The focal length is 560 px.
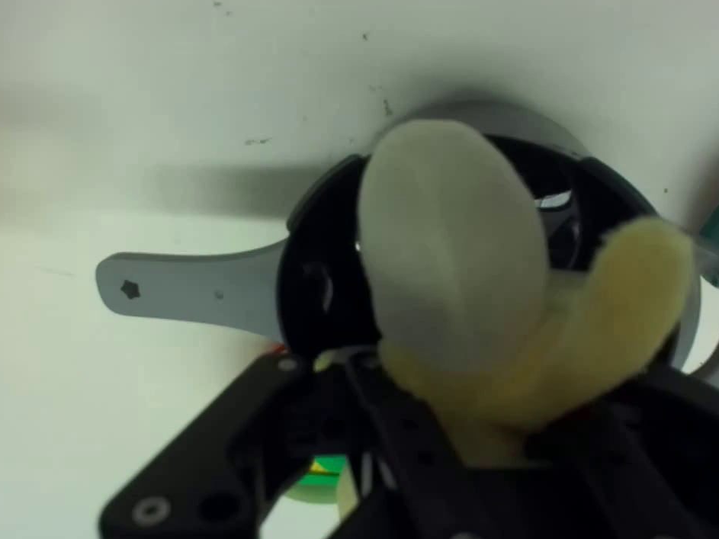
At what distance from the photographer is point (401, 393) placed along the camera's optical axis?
0.110 m

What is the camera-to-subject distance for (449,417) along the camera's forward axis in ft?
0.390

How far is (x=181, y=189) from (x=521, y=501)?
0.674 feet

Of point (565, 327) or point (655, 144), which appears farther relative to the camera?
point (655, 144)

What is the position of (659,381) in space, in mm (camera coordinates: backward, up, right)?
(-121, -23, 62)

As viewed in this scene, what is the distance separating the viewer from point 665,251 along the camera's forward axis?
95mm

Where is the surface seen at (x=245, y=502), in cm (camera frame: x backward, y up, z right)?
(-9.5, -4.0, -2.0)

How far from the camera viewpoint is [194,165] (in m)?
0.244

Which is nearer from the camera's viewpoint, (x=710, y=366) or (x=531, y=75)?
(x=710, y=366)

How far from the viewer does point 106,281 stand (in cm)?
19.7

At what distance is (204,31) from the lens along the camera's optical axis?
0.218 meters

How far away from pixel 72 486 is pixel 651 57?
39.5cm

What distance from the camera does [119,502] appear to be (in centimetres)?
8.4

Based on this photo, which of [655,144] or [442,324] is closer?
[442,324]

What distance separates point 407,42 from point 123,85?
0.394 feet

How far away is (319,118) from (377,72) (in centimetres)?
2.9

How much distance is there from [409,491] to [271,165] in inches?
7.17

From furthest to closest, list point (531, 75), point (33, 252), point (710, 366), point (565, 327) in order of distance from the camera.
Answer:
point (33, 252) → point (531, 75) → point (710, 366) → point (565, 327)

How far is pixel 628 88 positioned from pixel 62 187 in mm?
245

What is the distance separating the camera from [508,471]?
3.84 inches

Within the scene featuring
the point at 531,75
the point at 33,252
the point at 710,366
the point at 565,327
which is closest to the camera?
the point at 565,327

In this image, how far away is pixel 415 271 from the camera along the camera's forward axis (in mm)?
121

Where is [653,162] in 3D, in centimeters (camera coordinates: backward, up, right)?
(-21.9, 4.1, 11.1)
